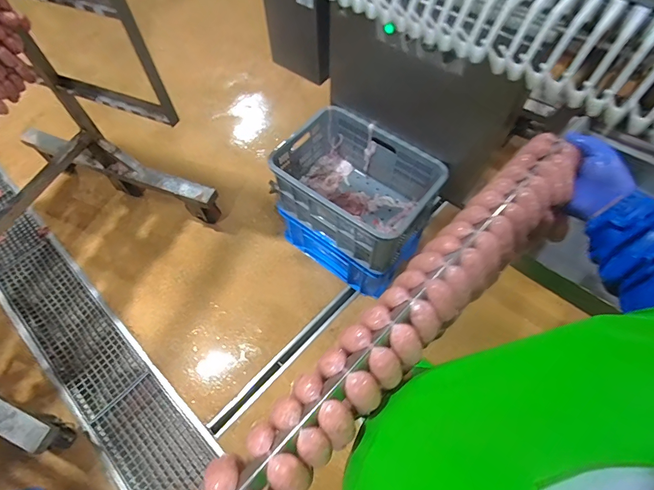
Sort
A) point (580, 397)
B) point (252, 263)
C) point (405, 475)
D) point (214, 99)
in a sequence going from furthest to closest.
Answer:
point (214, 99)
point (252, 263)
point (405, 475)
point (580, 397)

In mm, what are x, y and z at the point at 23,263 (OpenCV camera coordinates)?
(-1319, 80, 1598)

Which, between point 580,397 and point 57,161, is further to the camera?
point 57,161

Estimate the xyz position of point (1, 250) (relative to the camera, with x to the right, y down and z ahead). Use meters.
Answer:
(-1.442, 0.023, 1.629)

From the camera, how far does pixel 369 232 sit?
1126 millimetres

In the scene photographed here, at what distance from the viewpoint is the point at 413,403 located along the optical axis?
1.225 ft

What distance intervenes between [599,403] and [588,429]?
0.056 ft

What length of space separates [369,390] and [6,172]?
2.253 metres

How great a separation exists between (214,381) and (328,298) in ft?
1.746

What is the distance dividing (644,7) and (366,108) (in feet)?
3.692

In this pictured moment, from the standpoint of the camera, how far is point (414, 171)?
130.9cm

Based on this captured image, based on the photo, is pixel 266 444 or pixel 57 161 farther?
pixel 57 161

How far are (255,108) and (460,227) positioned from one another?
1.882 metres

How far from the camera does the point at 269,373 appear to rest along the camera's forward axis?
4.511ft

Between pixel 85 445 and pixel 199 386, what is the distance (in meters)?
0.403

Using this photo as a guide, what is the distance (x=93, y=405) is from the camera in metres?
1.334

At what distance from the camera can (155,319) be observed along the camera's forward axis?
1.469m

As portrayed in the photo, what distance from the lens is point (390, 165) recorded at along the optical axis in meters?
1.359

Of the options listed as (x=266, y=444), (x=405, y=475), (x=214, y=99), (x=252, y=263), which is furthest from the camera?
(x=214, y=99)

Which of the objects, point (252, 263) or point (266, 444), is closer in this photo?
point (266, 444)

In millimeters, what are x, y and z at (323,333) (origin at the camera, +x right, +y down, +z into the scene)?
(-15, 342, 1430)

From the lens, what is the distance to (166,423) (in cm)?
132.7

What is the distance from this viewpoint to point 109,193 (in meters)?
1.840
